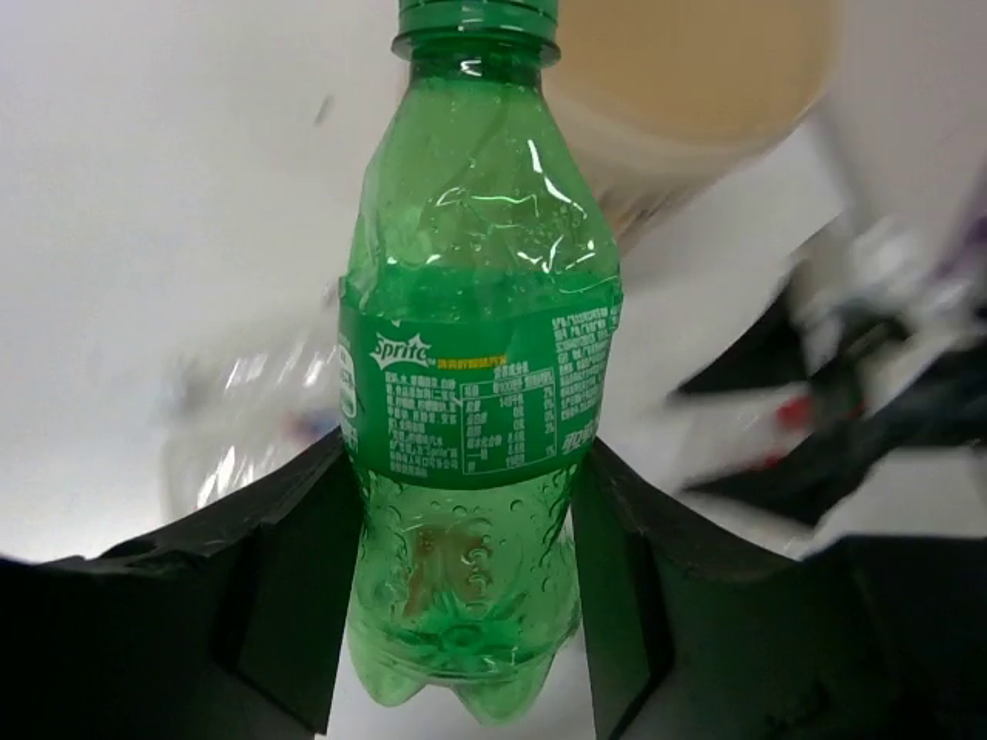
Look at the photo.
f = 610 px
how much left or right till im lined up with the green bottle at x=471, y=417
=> 0.2 cm right
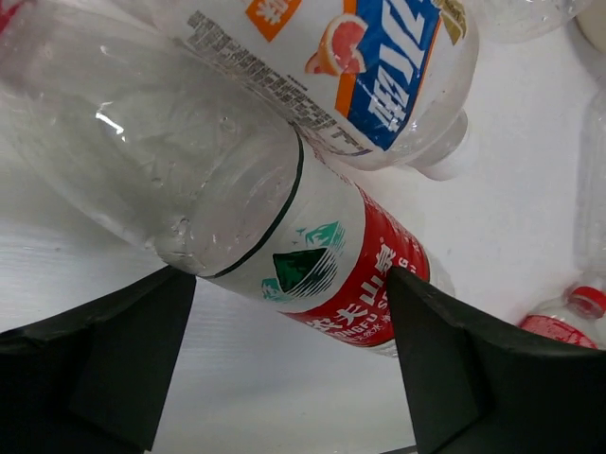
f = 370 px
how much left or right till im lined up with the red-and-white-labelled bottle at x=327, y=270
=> 1.4 cm right
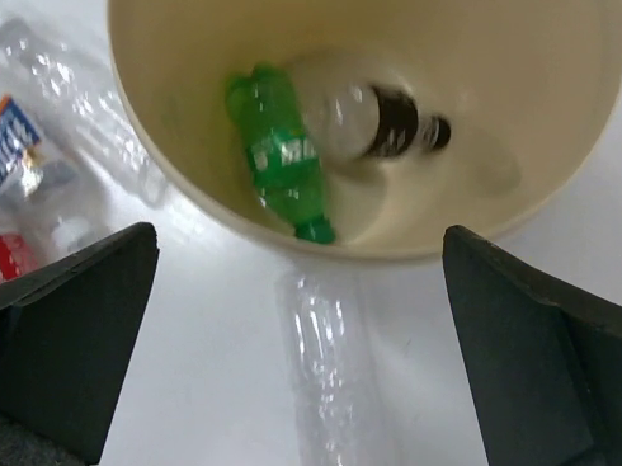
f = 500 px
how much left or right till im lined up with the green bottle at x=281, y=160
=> 2.2 cm left
